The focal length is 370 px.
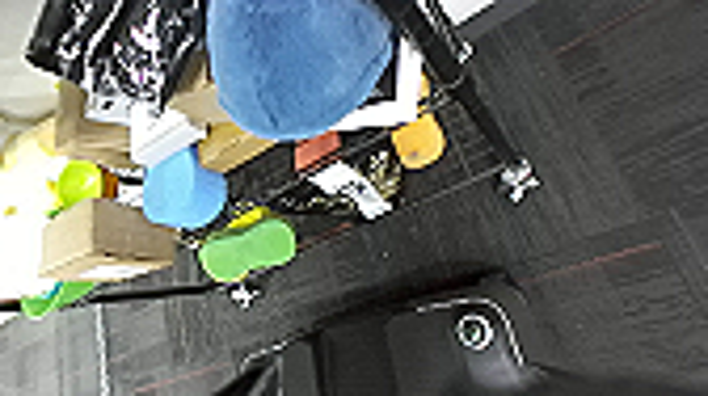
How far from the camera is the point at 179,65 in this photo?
1.224 ft

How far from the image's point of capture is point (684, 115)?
2.418 ft

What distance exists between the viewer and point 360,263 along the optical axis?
109.0 cm

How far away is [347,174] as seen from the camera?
63.6 cm

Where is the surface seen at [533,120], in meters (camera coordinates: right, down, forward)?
(0.458, -0.197, 0.887)

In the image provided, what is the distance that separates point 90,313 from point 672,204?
228.1 cm

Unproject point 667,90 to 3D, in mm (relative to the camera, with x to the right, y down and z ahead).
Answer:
(671, -230, 755)

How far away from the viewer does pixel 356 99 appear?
30.0 centimetres

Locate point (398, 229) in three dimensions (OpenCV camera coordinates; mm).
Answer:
(154, 80, 1041)

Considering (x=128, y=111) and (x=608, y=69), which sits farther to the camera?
(x=608, y=69)

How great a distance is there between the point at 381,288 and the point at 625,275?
56.6cm

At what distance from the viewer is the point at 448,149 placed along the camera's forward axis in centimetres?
94.6

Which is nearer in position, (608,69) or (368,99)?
(368,99)

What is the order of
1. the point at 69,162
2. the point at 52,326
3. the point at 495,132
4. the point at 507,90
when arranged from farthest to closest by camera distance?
1. the point at 52,326
2. the point at 507,90
3. the point at 69,162
4. the point at 495,132

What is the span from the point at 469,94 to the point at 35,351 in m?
2.744

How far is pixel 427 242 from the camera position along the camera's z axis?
99.1 centimetres

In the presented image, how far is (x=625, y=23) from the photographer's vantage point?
0.794 metres

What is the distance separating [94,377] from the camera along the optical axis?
5.733ft

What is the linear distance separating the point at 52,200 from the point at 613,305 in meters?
1.175

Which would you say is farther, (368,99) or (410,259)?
(410,259)

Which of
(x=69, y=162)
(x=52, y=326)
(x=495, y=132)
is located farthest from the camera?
(x=52, y=326)

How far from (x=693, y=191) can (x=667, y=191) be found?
0.038 meters

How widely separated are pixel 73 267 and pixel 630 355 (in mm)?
1022
